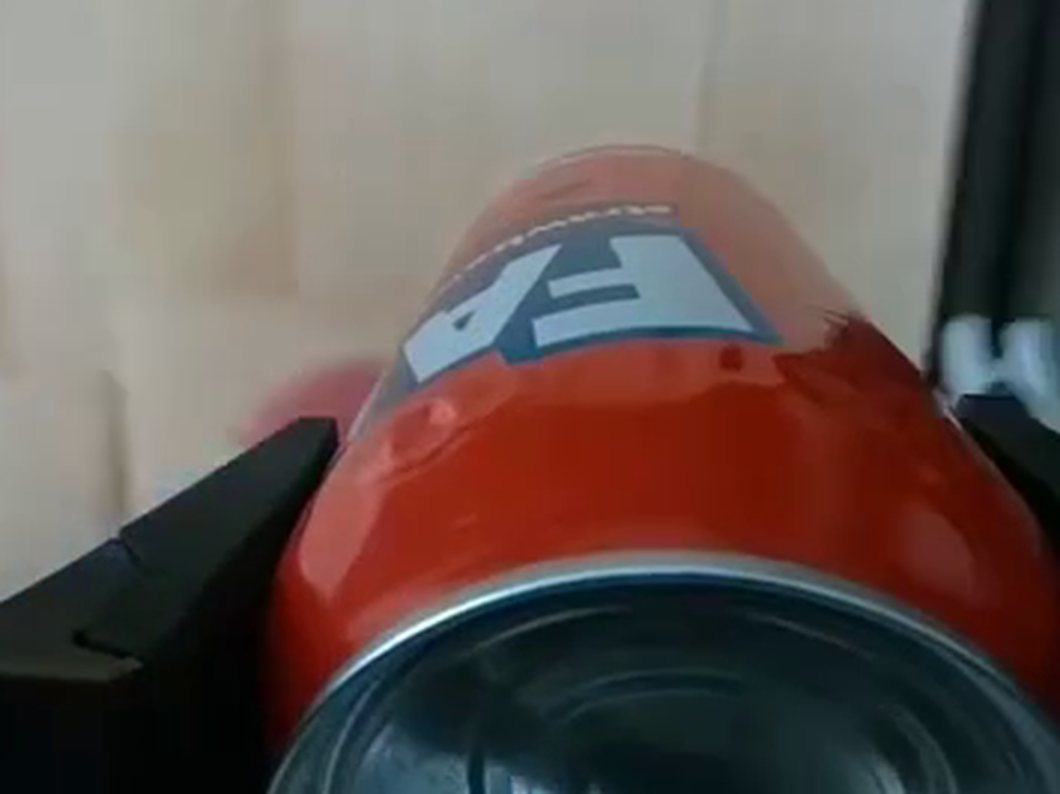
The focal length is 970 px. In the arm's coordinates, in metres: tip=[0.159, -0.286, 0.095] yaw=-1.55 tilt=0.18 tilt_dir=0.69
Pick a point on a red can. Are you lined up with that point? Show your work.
Red can: pixel (670, 467)
Spot straight below the gripper: (585, 463)
Error right in the image ≈ 0.005 m
Error up in the image ≈ 0.019 m
Image right, in the arm's axes = (cos(yaw), sin(yaw)) = (cos(-1.55), sin(-1.55)) = (0.021, -1.000)
Image up, in the arm's axes = (-sin(yaw), cos(yaw)) = (1.000, 0.021)
Move = error right · image right + error up · image up = 0.005 · (0.021, -1.000) + 0.019 · (1.000, 0.021) = (0.019, -0.005) m
Target = tip + move = (0.159, -0.286) + (0.019, -0.005) = (0.178, -0.291) m
Distance to move = √(0.019² + (-0.005)²) = 0.01965 m
Lined up (within 0.02 m)? 0.01965 < 0.02, so yes
